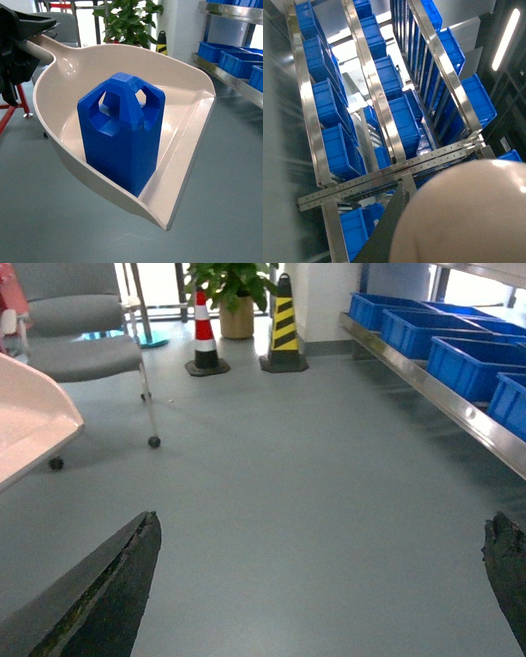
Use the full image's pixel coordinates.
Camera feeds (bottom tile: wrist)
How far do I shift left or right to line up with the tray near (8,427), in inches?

8.1 in left

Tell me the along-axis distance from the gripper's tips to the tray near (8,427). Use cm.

About 16.5 cm

